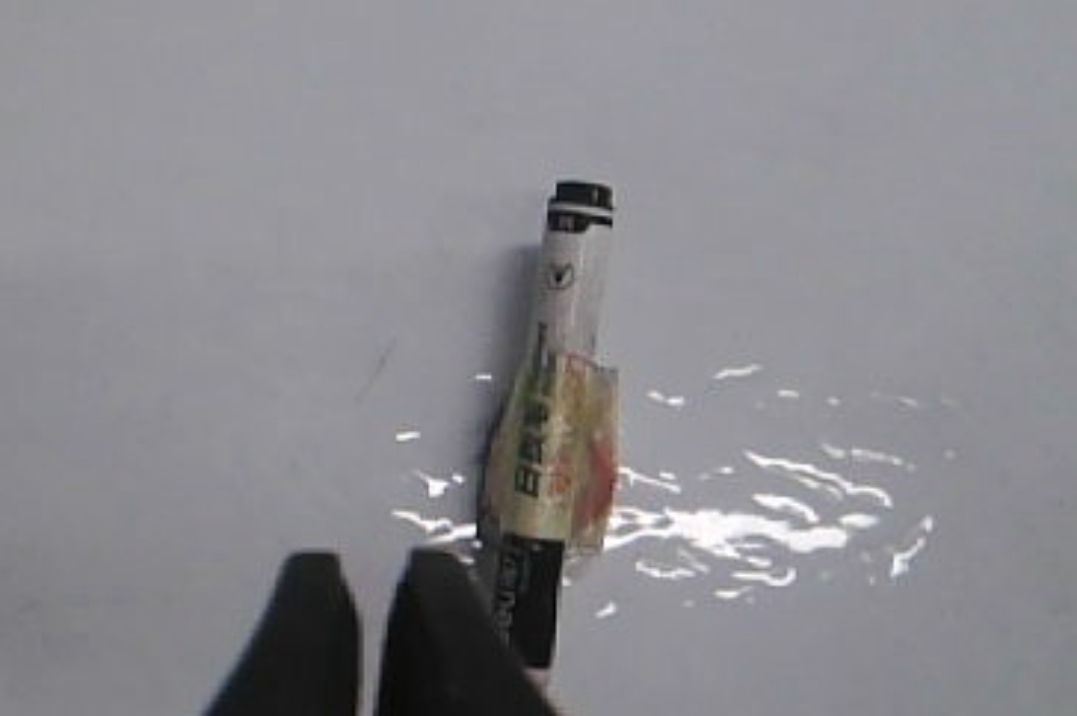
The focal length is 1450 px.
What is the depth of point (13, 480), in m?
0.337
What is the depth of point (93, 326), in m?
0.343
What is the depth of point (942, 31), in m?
0.360
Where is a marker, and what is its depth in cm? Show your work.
Position in the image: (545, 486)
Endpoints: (504, 417), (611, 441)
Size in the image = √((611 - 504)² + (441 - 417)²) = 110 px
Actual size ≈ 2.6 cm
Depth = focal length · actual size / size in the image = 1450 · 2.6 / 110 = 34.3 cm
